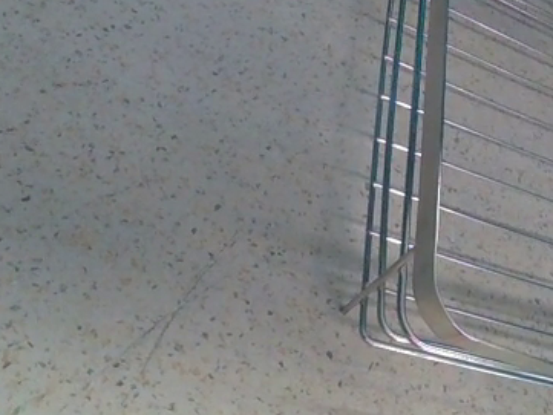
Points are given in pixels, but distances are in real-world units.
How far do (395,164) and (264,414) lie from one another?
0.174m

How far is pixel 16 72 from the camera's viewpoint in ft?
0.998

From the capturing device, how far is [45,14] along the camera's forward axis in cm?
32.2

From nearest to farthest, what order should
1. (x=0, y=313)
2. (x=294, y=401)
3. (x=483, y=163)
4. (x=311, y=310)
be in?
1. (x=0, y=313)
2. (x=294, y=401)
3. (x=311, y=310)
4. (x=483, y=163)

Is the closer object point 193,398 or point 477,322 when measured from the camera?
point 193,398

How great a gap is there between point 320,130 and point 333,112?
17mm

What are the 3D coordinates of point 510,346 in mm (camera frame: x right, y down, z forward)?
(144, 86, 353)

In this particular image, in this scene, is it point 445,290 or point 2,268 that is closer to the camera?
point 2,268

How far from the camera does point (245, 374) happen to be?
29.0cm

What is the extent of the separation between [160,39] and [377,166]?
14.5 cm

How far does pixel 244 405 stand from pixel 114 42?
7.99 inches

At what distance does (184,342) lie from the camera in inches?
11.21

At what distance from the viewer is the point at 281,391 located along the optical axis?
293 mm

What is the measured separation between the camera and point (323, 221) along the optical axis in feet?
1.107

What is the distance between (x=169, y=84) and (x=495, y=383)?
0.831 feet

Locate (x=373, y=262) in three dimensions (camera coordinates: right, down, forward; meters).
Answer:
(0.056, 0.032, 0.340)

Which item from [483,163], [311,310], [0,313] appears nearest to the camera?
[0,313]

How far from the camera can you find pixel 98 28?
0.330m

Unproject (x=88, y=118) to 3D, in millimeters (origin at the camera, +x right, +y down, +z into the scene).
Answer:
(-95, -44, 309)

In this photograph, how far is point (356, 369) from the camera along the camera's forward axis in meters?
0.311

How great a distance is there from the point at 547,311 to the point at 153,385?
25.4 centimetres

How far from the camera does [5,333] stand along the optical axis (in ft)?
0.851

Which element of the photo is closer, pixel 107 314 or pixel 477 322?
pixel 107 314
